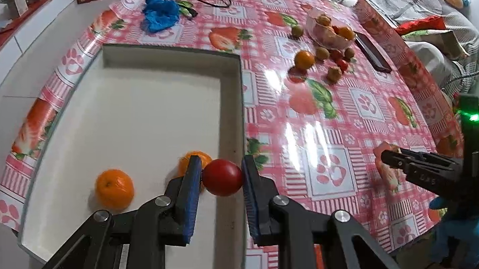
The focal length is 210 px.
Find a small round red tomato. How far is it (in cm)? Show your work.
Pixel: (222, 175)
Endpoints: (208, 163), (236, 191)
Apparent span = √((236 − 208)² + (191 − 163)²) = 40 px
Real span ≈ 2.2 cm
Depth = focal length × real span / apparent span = 210 × 2.2 / 40 = 11.6 cm
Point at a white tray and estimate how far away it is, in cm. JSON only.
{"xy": [142, 106], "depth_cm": 24.1}
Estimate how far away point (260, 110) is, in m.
0.262
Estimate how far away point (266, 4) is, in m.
0.489
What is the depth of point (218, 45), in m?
0.340
